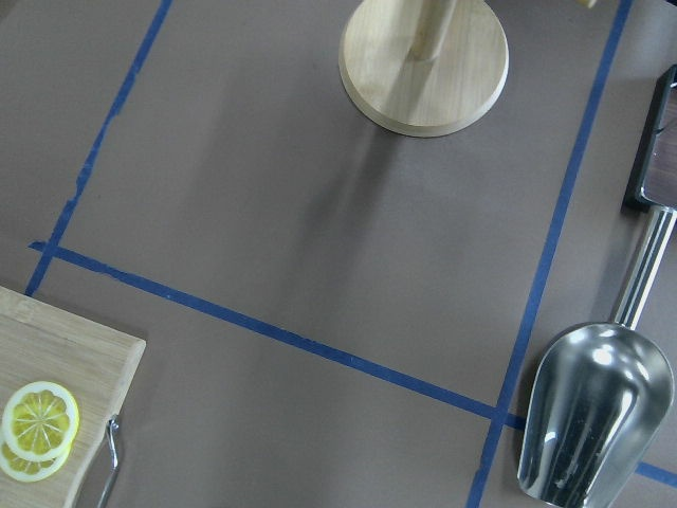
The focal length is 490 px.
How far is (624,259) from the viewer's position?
0.405 metres

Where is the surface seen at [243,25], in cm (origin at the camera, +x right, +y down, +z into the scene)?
(-8.8, -20.8, 45.0)

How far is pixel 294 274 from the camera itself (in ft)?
1.343

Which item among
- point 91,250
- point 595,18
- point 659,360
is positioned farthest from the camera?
point 595,18

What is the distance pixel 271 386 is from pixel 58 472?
0.560 ft

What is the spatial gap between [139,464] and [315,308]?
0.185m

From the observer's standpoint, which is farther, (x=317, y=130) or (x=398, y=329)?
(x=317, y=130)

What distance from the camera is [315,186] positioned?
42.2cm

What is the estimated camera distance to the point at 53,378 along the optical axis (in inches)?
15.08

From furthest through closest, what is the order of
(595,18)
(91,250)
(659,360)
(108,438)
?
(595,18), (91,250), (108,438), (659,360)

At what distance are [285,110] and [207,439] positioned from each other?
0.932 feet

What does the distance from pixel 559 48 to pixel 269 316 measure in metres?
0.350

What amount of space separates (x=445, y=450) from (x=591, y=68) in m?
0.353

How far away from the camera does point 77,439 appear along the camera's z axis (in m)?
0.375

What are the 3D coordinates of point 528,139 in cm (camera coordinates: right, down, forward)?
(16.4, -9.8, 42.5)

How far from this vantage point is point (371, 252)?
0.411m

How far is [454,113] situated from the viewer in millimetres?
421

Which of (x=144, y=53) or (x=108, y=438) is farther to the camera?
(x=144, y=53)

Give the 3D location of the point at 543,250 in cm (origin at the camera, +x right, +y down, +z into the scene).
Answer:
(16.9, -0.2, 40.8)

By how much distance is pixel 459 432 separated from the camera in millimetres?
385

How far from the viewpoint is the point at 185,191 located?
0.424m

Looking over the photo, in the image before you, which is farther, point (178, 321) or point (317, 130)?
point (317, 130)

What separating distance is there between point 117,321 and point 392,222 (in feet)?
0.799
